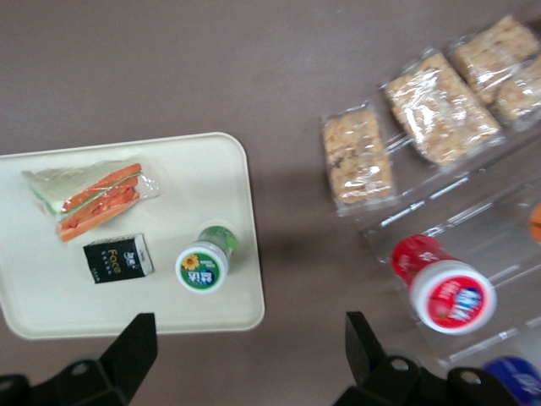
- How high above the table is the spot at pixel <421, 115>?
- 33 mm
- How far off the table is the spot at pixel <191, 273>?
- 83 mm
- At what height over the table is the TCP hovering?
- 261 mm
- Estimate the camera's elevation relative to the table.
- 398 mm
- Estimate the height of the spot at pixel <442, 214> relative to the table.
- 0 mm
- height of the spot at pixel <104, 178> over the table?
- 55 mm
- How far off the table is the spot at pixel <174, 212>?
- 0 mm
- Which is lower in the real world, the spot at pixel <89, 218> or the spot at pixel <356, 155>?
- The spot at pixel <356, 155>
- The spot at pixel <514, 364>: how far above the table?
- 159 mm
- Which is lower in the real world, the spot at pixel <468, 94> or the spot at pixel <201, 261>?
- The spot at pixel <468, 94>
